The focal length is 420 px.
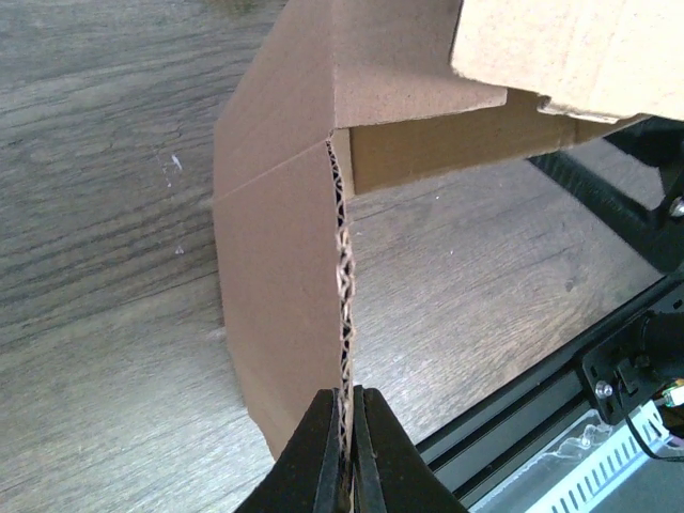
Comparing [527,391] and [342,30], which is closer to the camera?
[342,30]

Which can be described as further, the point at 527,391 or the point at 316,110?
the point at 527,391

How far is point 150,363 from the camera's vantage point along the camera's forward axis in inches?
10.46

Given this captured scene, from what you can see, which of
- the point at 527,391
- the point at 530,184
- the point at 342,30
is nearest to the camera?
the point at 342,30

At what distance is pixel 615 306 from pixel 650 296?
5.2cm

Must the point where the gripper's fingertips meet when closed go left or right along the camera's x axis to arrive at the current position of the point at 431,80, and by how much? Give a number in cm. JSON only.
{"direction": "right", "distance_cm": 2.0}

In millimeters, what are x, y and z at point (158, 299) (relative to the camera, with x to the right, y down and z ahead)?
(-123, 26, 274)

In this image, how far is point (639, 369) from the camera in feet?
1.29

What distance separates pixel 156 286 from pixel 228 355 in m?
0.07

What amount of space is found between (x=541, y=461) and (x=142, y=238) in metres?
0.36

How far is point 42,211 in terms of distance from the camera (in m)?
0.26

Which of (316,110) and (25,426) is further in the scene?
(25,426)

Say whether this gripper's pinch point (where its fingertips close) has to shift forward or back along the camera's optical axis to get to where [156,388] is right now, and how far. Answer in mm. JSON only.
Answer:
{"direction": "forward", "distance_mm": 169}

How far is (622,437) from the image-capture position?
1.272 ft

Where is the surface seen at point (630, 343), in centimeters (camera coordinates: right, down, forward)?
(27.3, 8.0, 39.9)

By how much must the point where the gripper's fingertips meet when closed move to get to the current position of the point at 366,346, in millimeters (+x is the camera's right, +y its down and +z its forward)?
(14, 31, 225)

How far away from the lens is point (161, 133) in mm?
293

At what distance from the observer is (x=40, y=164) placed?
0.863 feet

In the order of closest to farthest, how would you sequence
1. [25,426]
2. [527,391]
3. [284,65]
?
[284,65]
[25,426]
[527,391]

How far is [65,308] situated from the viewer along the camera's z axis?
0.26 m

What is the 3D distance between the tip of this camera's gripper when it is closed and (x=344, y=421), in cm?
1.7

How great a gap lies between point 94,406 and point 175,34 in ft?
0.87

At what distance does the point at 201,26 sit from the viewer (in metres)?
0.32

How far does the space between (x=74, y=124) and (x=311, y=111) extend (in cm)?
23.7

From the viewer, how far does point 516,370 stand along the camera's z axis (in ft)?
1.20

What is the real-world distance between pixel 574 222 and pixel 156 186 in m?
0.39

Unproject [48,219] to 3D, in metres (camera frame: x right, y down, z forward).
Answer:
(-0.187, -0.025, 0.259)
